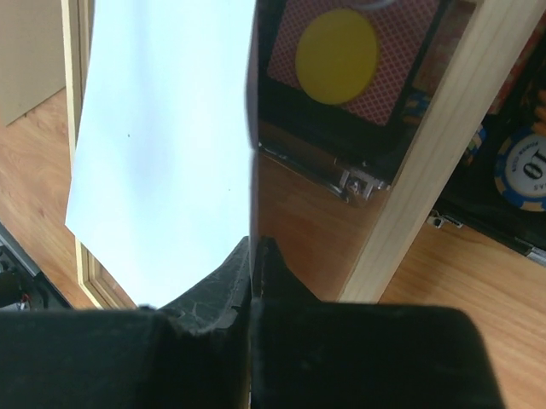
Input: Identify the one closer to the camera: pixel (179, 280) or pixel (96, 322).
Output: pixel (96, 322)
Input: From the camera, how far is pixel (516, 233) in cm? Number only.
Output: 15.6
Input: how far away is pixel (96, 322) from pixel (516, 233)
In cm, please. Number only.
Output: 17.2
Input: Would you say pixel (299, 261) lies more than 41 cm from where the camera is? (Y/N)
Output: N
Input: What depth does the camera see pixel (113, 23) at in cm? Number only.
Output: 27.6
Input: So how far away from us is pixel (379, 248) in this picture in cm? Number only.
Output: 17.1
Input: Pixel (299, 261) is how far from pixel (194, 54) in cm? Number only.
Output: 16.2
